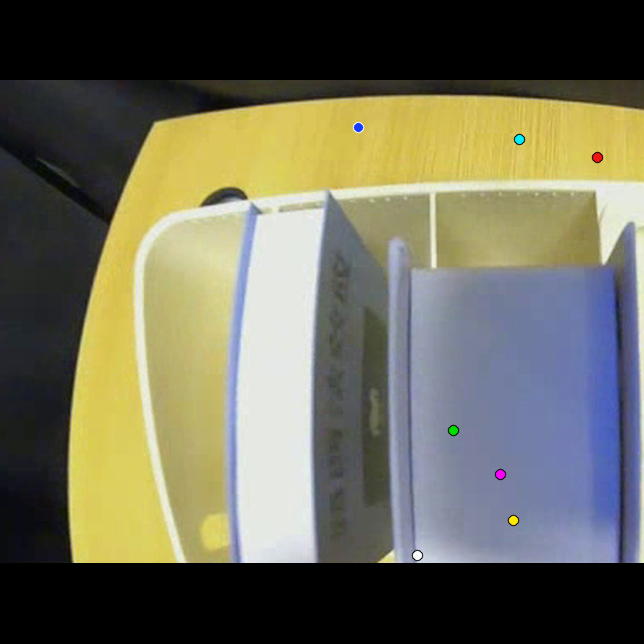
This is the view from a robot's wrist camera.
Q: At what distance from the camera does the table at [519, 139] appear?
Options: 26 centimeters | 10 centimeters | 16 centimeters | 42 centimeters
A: 42 centimeters
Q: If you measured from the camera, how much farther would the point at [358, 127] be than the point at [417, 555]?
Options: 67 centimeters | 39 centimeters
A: 39 centimeters
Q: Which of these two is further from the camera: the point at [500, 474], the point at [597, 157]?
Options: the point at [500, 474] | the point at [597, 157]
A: the point at [597, 157]
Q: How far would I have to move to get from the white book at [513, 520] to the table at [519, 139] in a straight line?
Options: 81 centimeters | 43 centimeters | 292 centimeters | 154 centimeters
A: 43 centimeters
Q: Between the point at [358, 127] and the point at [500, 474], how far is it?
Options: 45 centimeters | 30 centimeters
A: 45 centimeters
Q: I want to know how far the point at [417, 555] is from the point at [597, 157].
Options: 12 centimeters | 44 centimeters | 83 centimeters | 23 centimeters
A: 44 centimeters
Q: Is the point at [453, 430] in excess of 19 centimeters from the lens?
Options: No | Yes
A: No
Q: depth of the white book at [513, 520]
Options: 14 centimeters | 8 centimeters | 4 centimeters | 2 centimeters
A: 8 centimeters
